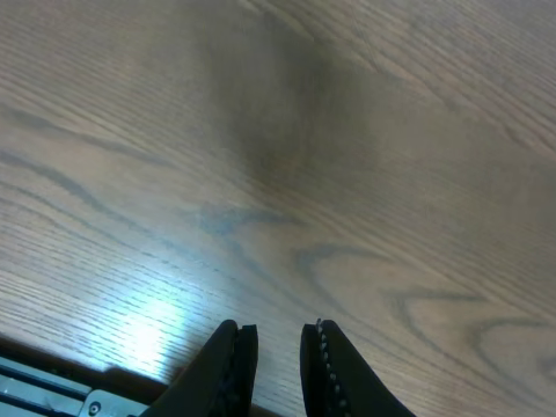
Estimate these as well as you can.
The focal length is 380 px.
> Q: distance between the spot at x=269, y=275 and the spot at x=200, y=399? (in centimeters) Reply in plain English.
Roughly 31.3cm in a straight line.
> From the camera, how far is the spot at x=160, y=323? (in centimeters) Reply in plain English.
About 35.2cm.
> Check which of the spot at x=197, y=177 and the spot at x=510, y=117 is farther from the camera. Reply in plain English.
The spot at x=510, y=117 is more distant.
